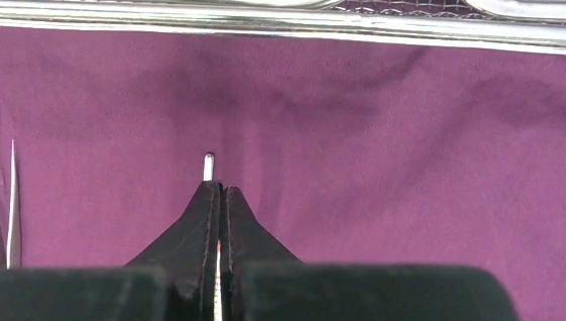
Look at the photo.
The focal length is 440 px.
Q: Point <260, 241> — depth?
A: Approximately 94 mm
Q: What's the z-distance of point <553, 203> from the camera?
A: Approximately 201 mm
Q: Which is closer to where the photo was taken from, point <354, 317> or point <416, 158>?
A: Point <354, 317>
